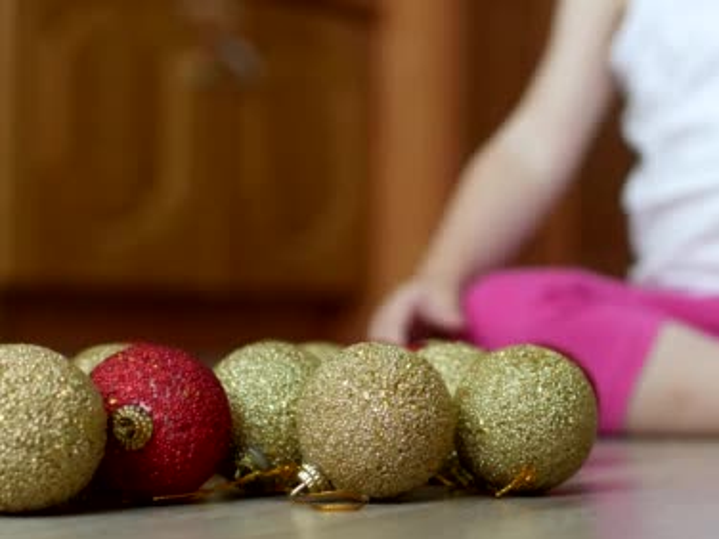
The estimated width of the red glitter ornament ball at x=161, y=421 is 0.060 m.
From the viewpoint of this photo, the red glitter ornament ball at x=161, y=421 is 0.846 m away.
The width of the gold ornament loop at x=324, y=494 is 0.012 m.
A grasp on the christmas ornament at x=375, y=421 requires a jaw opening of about 0.059 m.
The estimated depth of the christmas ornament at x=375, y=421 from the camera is 0.828 m.
